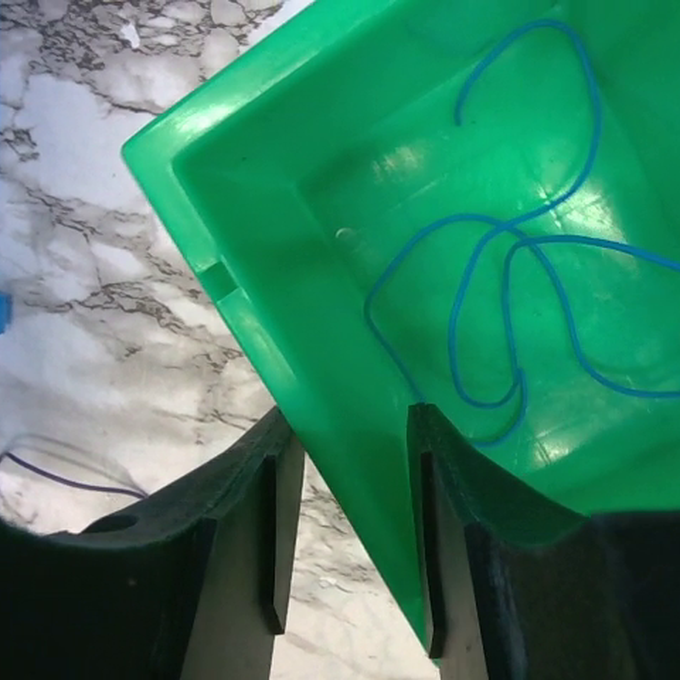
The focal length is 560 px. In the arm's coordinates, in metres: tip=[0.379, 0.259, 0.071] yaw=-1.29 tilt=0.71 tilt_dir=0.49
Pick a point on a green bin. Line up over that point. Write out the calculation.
Green bin: at (234, 199)
Going straight down, the gripper lands at: (356, 416)
Offset right in the image ~ -0.027 m
Offset up in the image ~ 0.057 m
Image right, in the arm's axes = (cos(yaw), sin(yaw)) = (cos(-1.29), sin(-1.29)) = (0.277, -0.961)
Image up, in the arm's axes = (-sin(yaw), cos(yaw)) = (0.961, 0.277)
Move = offset right * image right + offset up * image up = -0.027 * (0.277, -0.961) + 0.057 * (0.961, 0.277) = (0.047, 0.042) m
Goal = tip + move = (0.379, 0.259) + (0.047, 0.042) = (0.426, 0.301) m
Distance to move = sqrt(0.047**2 + 0.042**2) = 0.063 m
Lined up before moving (within 0.02 m)? 0.063 >= 0.02, so no
